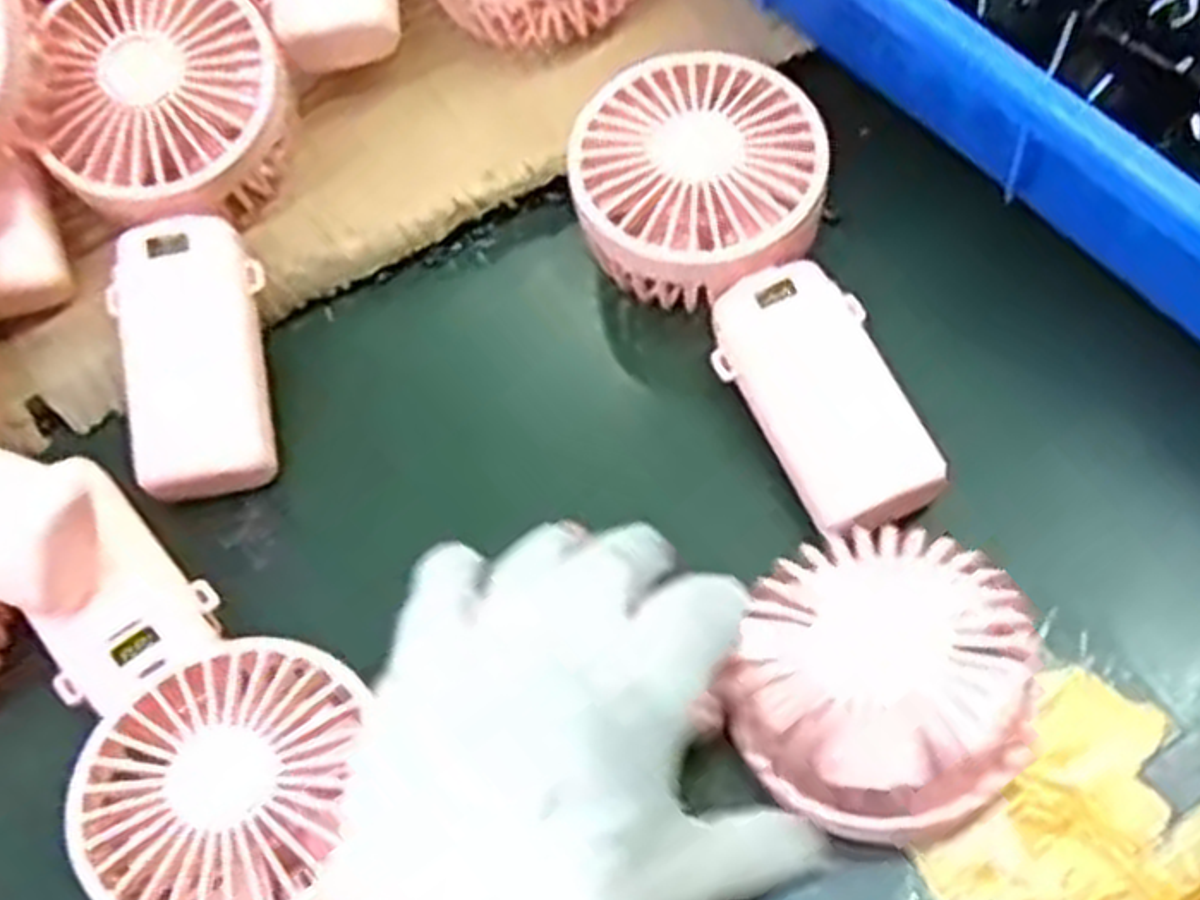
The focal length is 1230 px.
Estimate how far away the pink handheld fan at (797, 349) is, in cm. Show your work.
Edges: (658, 57), (832, 536)
Real span: about 17.1 cm
Span in the image = sqrt((832 - 658)^2 + (536 - 57)^2) = 510 px
Depth = focal length * real span / span in the image = 1230 * 17.1 / 510 = 41.2 cm
